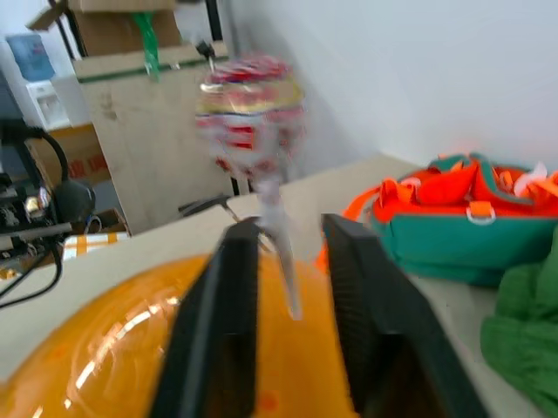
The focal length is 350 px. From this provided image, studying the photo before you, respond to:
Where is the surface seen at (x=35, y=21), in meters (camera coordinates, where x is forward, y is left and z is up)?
(0.903, 0.634, 0.497)

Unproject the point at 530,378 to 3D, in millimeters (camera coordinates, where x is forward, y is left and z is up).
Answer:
(267, -203, -135)

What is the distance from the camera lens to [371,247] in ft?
0.253

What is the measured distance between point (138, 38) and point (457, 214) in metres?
0.881

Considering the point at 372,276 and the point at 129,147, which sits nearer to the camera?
the point at 372,276

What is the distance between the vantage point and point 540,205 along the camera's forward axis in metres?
0.383

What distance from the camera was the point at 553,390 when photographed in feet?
0.807

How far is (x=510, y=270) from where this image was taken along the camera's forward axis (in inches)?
13.38

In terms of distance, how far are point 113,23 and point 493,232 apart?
956 millimetres

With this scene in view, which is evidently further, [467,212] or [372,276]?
[467,212]

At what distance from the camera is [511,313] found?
31.8 centimetres

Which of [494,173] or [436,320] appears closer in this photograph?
[436,320]

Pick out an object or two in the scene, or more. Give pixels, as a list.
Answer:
- stick [282,252]

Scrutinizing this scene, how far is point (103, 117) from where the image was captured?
91.7 cm

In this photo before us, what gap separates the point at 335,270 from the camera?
3.40 inches

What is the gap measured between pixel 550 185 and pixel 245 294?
456mm

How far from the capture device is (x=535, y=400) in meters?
0.270

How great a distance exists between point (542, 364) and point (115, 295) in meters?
0.307
